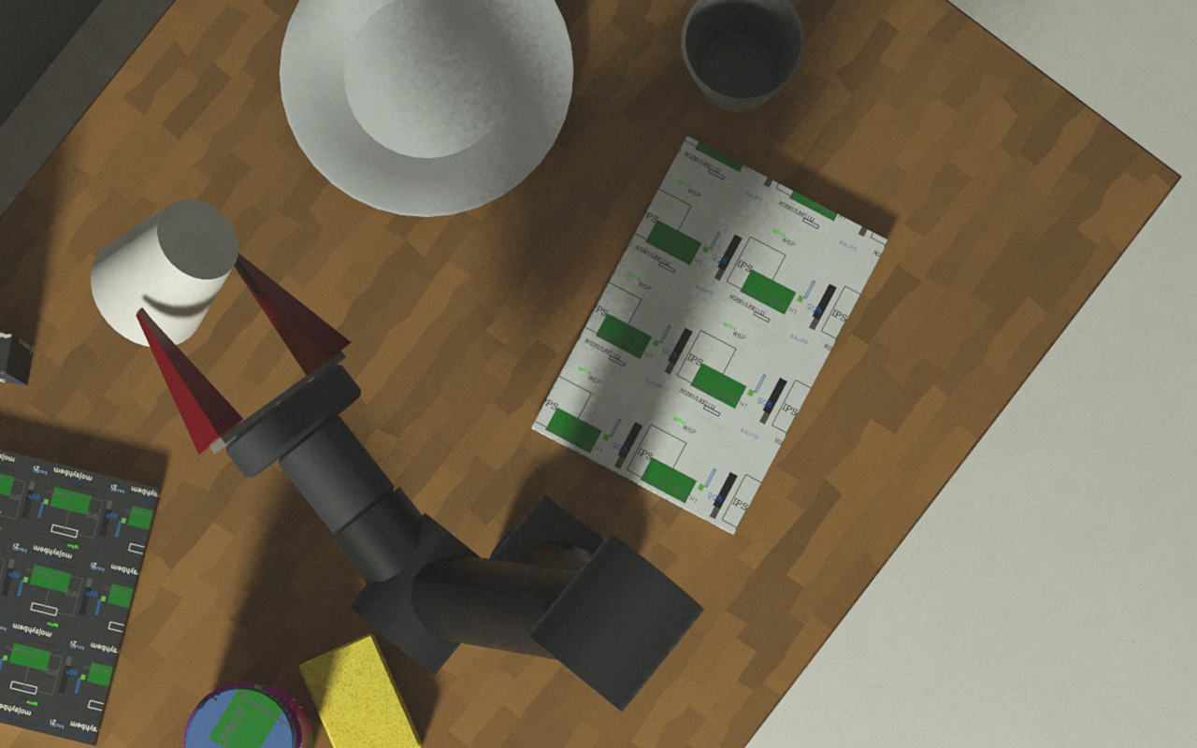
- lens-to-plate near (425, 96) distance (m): 2.48
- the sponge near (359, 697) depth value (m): 2.42
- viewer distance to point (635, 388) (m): 2.45
